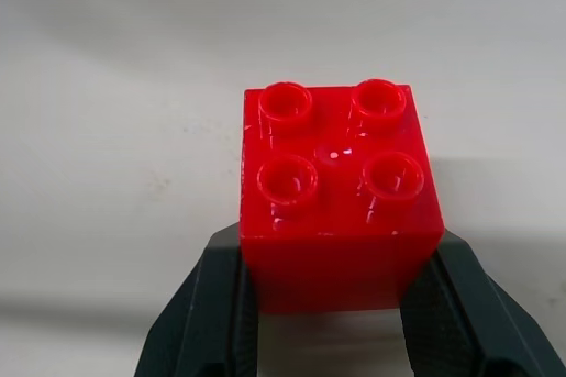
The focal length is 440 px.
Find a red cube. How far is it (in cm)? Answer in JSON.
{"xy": [341, 222], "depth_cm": 6.8}
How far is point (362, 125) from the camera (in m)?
0.08
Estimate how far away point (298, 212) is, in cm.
6.8
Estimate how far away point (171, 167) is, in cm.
11.4
